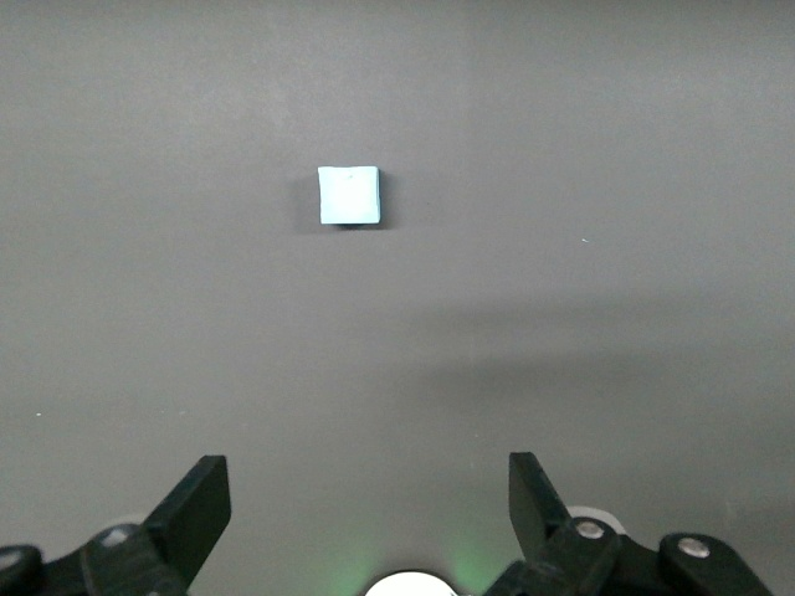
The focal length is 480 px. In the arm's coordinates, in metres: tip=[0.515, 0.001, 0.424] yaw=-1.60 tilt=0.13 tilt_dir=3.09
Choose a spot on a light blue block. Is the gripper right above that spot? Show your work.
Light blue block: pixel (349, 189)
Spot straight below the gripper: (393, 279)
Error right in the picture ≈ -0.044 m
Error up in the picture ≈ 0.106 m
Picture right, in the arm's axes = (cos(yaw), sin(yaw)) = (cos(-1.60), sin(-1.60)) = (-0.029, -1.000)
Picture up, in the arm's axes = (-sin(yaw), cos(yaw)) = (1.000, -0.029)
Move = error right × picture right + error up × picture up = -0.044 × (-0.029, -1.000) + 0.106 × (1.000, -0.029) = (0.107, 0.041) m
Target = tip + move = (0.515, 0.001) + (0.107, 0.041) = (0.622, 0.042) m
Distance to move = √(0.107² + 0.041²) = 0.115 m
Lined up (within 0.02 m)? 0.115 ≥ 0.02, so no
